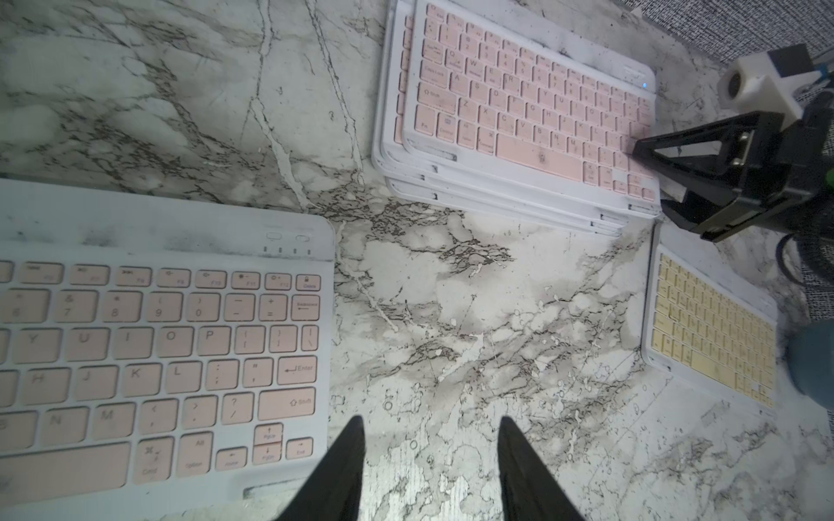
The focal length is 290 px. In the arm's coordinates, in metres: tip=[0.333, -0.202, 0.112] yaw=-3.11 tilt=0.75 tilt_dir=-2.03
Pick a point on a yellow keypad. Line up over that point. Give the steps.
Yellow keypad: at (708, 333)
Going straight down, the gripper lands at: (363, 377)
Error right in the image ~ 0.383 m
Error up in the image ~ 0.017 m
Image right, in the arm's axes = (cos(yaw), sin(yaw)) = (cos(-3.11), sin(-3.11)) = (-1.000, -0.032)
Image up, in the arm's axes = (-sin(yaw), cos(yaw)) = (0.032, -1.000)
Move = error right * image right + error up * image up = 0.383 * (-1.000, -0.032) + 0.017 * (0.032, -1.000) = (-0.382, -0.029) m
Goal = tip + move = (0.333, -0.202) + (-0.382, -0.029) = (-0.049, -0.231) m
Length of the move = sqrt((-0.382)**2 + (-0.029)**2) = 0.383 m
Lined up before the move (within 0.02 m)? 0.383 >= 0.02, so no
